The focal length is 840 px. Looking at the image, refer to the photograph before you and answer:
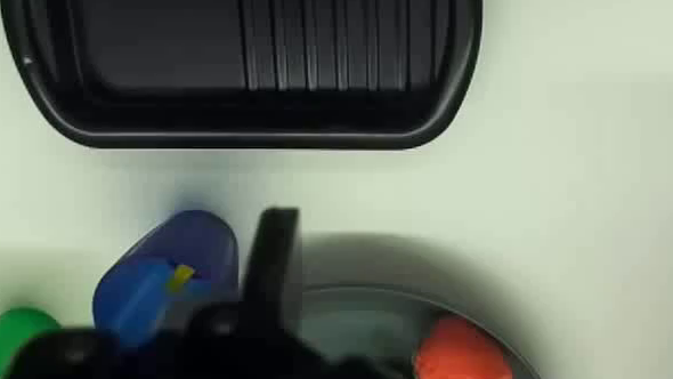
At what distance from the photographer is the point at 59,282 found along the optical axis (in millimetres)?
562

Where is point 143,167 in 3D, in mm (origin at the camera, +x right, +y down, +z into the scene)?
(-119, -14, 519)

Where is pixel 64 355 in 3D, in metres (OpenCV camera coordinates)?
(-0.034, 0.021, 0.108)

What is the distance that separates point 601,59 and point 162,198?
276 millimetres

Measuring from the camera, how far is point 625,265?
0.512 m

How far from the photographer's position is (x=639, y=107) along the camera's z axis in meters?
0.468

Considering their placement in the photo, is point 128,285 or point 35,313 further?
point 35,313

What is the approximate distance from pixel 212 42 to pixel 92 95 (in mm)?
80

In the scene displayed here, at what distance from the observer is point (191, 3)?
1.531 feet

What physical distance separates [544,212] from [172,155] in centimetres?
22.8

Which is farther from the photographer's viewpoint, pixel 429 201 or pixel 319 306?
pixel 319 306

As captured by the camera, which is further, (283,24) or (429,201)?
(429,201)

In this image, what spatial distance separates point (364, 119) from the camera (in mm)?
468

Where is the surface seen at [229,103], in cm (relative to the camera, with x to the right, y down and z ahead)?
(-6.2, -5.0, 48.6)

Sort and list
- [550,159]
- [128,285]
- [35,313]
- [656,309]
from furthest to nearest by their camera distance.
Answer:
1. [35,313]
2. [656,309]
3. [550,159]
4. [128,285]

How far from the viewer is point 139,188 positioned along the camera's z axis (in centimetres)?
52.5

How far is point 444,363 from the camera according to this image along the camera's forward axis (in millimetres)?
501

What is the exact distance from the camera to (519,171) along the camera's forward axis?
49.3 centimetres

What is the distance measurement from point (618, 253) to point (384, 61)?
188 millimetres

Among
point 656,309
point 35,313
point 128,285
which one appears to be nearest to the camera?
point 128,285

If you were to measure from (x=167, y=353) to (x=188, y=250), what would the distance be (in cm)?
36.0

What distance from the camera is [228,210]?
0.525 meters

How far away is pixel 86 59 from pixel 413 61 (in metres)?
0.191
